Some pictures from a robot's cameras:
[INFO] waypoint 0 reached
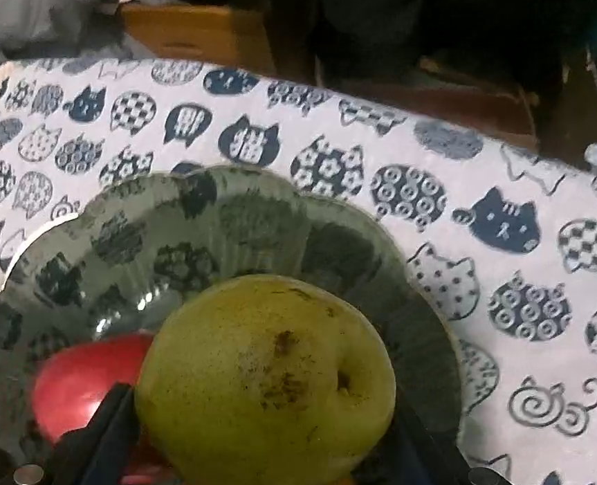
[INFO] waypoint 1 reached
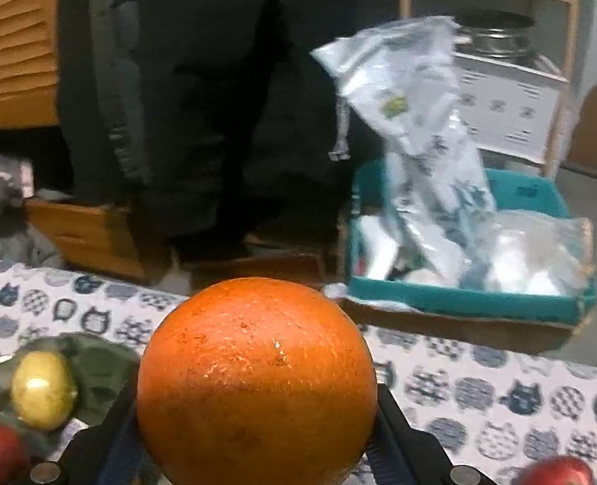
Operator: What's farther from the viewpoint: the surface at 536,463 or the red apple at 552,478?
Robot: Of the surface at 536,463 and the red apple at 552,478, the one sitting further away is the surface at 536,463.
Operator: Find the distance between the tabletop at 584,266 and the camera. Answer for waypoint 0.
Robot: The depth of the tabletop at 584,266 is 182 millimeters.
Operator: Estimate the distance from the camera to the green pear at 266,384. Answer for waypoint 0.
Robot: The camera sees the green pear at 266,384 at a depth of 79 millimeters.
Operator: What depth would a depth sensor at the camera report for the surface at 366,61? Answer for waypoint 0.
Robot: The surface at 366,61 lies at roughly 650 millimeters from the camera.
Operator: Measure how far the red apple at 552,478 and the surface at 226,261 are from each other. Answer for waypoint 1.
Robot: The segment joining the red apple at 552,478 and the surface at 226,261 has a length of 746 millimeters.
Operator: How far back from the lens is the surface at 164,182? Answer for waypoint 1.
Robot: From where the picture was taken, the surface at 164,182 is about 577 millimeters away.
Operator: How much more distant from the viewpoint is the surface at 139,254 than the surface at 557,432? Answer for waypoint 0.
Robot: The difference in camera distance, the surface at 139,254 minus the surface at 557,432, is 97 millimeters.
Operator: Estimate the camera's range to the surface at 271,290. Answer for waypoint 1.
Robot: Along the camera's viewing axis, the surface at 271,290 is 101 millimeters out.
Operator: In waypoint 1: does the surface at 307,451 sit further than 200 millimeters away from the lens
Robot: nope
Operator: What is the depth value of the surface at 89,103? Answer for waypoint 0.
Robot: The range from the camera to the surface at 89,103 is 303 millimeters.
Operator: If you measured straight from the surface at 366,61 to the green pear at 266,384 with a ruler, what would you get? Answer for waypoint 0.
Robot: Straight-line distance, the surface at 366,61 to the green pear at 266,384: 668 millimeters.
